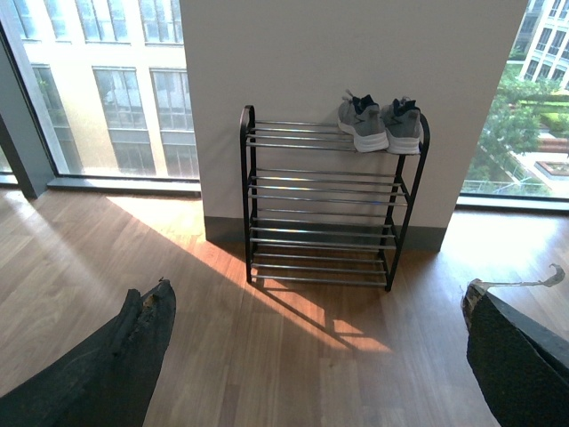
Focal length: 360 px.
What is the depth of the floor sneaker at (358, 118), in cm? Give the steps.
Actual span ≈ 15.0 cm
Opposite edges: (352, 95), (368, 151)
Span in the image = sqrt((368 - 352)^2 + (151 - 95)^2) = 58 px
Distance from the camera = focal length * actual span / span in the image = 360 * 15.0 / 58 = 93.1 cm
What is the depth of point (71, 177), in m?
1.68
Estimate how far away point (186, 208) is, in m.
1.49
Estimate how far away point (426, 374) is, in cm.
86.5
